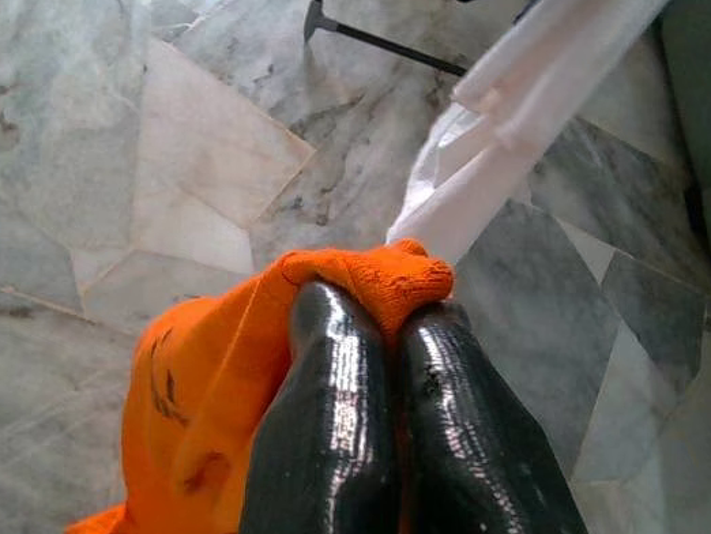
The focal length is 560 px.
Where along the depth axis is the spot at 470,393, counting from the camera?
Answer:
Approximately 0.065 m.
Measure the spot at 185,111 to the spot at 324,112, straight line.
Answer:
Approximately 0.233 m.
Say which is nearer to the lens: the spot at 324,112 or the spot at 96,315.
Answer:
The spot at 96,315.
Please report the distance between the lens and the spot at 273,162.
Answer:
Approximately 0.872 m.
